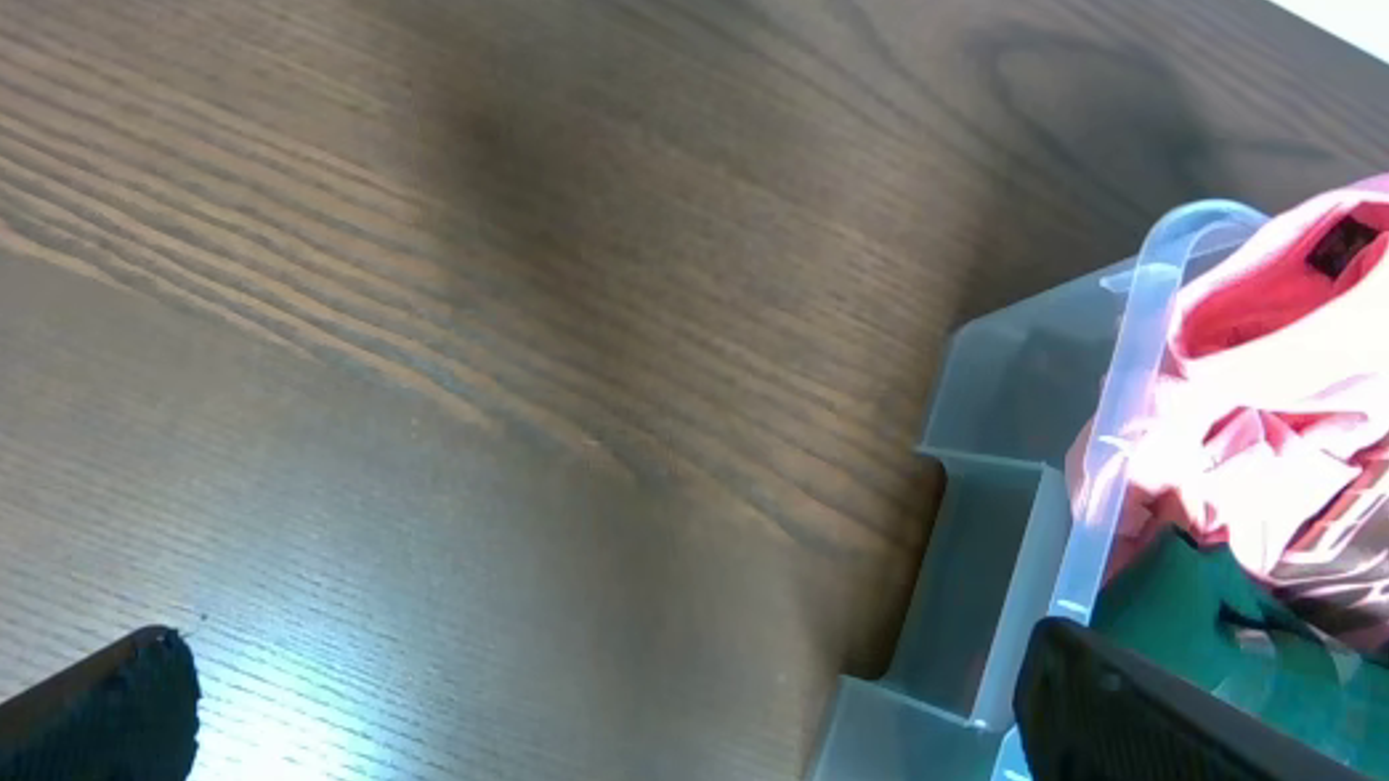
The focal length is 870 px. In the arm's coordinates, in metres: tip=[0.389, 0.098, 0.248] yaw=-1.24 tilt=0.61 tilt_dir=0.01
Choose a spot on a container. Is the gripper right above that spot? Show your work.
Container: at (920, 774)
Where the gripper would land: (447, 518)
Offset right in the image ≈ 0.168 m
Offset up in the image ≈ -0.088 m
Image right, in the arm's axes = (cos(yaw), sin(yaw)) = (cos(-1.24), sin(-1.24)) = (0.325, -0.946)
Image up, in the arm's axes = (-sin(yaw), cos(yaw)) = (0.946, 0.325)
Move = offset right × image right + offset up × image up = 0.168 × (0.325, -0.946) + (-0.088) × (0.946, 0.325) = (-0.029, -0.188) m
Target = tip + move = (0.389, 0.098) + (-0.029, -0.188) = (0.360, -0.090) m
Length of the move = √((-0.029)² + (-0.188)²) = 0.190 m
Lined up (within 0.02 m)? 0.190 ≥ 0.02, so no
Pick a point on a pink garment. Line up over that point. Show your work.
Pink garment: at (1300, 346)
Where the gripper would land: (447, 518)
Offset right in the image ≈ 0.229 m
Offset up in the image ≈ 0.058 m
Image right, in the arm's axes = (cos(yaw), sin(yaw)) = (cos(-1.24), sin(-1.24)) = (0.325, -0.946)
Image up, in the arm's axes = (-sin(yaw), cos(yaw)) = (0.946, 0.325)
Move = offset right × image right + offset up × image up = 0.229 × (0.325, -0.946) + 0.058 × (0.946, 0.325) = (0.129, -0.198) m
Target = tip + move = (0.389, 0.098) + (0.129, -0.198) = (0.518, -0.100) m
Length of the move = √(0.129² + (-0.198)²) = 0.236 m
Lined up before the move (within 0.02 m)? 0.236 ≥ 0.02, so no
